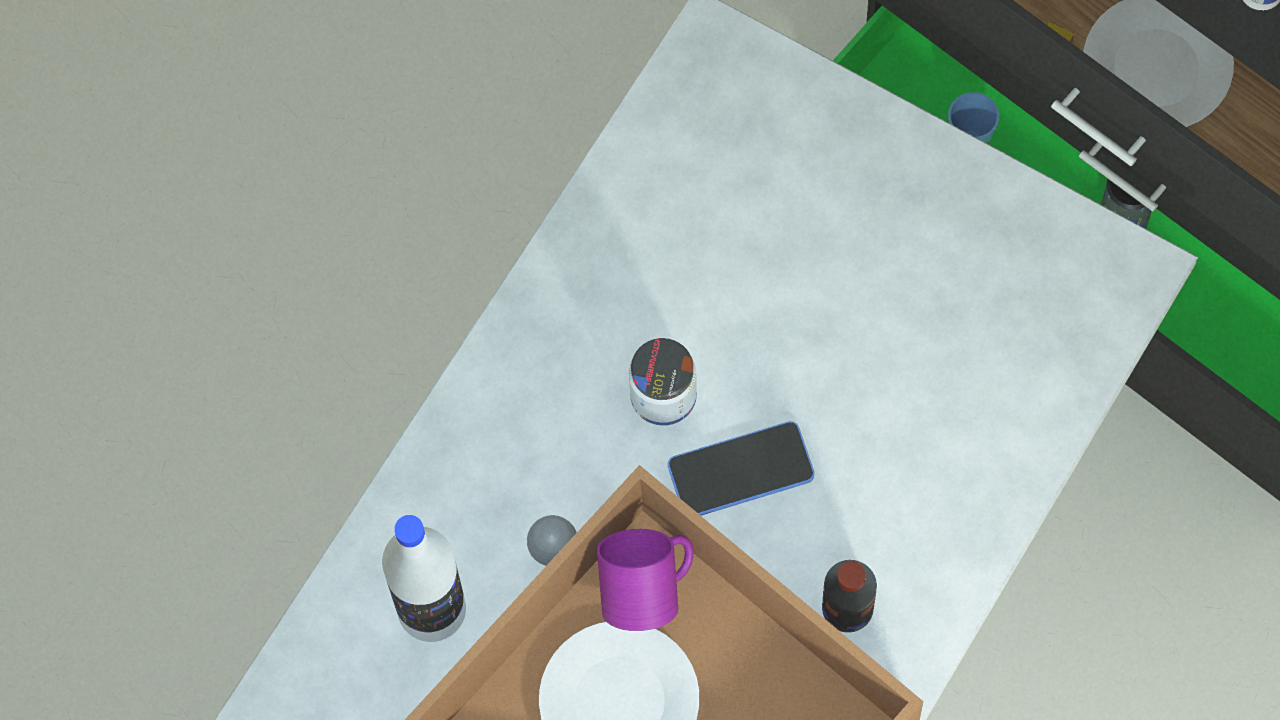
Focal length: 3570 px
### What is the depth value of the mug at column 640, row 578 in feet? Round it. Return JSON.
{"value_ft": 13}

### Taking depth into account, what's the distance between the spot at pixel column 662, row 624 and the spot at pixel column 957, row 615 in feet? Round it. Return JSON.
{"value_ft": 1}

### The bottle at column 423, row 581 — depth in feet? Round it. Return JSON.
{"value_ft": 12}

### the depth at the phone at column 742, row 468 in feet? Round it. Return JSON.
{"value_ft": 13}

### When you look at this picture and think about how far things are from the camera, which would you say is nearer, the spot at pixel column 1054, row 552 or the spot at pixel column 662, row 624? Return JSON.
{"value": "spot at pixel column 662, row 624"}

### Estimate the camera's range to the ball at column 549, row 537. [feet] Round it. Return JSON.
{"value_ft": 13}

